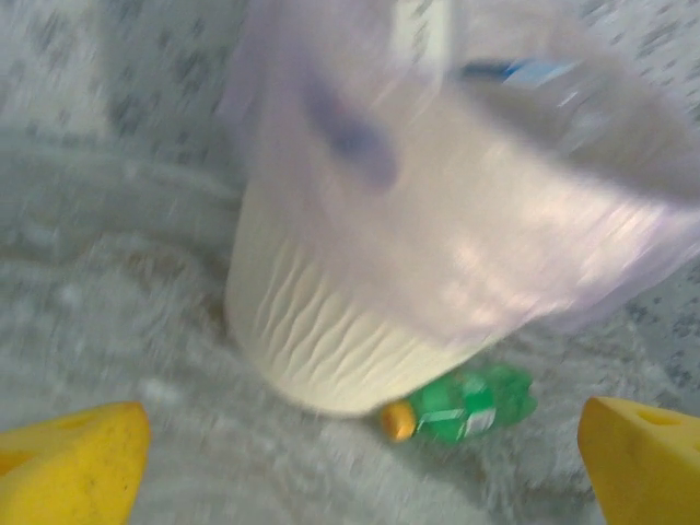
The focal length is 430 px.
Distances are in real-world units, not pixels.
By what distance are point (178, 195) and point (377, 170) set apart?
1.158ft

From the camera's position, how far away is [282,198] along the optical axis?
0.217 meters

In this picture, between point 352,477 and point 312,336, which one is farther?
point 352,477

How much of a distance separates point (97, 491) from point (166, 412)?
27.8 cm

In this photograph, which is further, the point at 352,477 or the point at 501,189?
the point at 352,477

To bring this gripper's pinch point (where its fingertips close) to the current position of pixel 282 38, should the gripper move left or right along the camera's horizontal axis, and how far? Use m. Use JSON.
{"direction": "left", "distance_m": 0.032}

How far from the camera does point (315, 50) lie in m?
0.162

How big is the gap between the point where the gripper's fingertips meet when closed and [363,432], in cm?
31.1

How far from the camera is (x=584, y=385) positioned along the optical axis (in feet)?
1.748

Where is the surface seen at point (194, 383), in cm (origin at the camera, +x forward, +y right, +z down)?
(34.8, -13.1, 9.8)

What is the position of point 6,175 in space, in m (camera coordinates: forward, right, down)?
(0.391, -0.322, -0.081)

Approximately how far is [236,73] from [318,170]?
0.320 feet

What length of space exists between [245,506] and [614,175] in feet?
1.170

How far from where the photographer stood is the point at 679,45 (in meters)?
0.545

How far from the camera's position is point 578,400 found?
0.512 metres

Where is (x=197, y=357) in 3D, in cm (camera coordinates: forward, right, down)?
(36.3, -13.4, 8.0)

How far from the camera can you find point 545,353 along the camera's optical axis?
538 mm

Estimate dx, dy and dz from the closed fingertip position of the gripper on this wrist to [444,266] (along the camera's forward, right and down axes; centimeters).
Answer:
(9.2, 3.7, -3.4)

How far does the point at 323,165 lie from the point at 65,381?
0.889ft

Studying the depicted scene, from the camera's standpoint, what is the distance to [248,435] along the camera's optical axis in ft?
1.120

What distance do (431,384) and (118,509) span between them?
316 mm

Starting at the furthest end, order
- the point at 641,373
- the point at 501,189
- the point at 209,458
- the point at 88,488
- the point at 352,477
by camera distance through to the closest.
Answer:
1. the point at 641,373
2. the point at 352,477
3. the point at 209,458
4. the point at 501,189
5. the point at 88,488

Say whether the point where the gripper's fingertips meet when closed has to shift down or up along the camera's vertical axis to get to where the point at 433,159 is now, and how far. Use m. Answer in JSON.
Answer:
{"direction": "up", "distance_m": 0.073}

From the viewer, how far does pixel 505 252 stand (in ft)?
0.570

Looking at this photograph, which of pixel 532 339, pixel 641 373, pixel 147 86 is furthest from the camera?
pixel 641 373

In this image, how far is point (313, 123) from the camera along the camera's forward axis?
6.86 inches

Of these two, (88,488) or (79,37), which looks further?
(79,37)
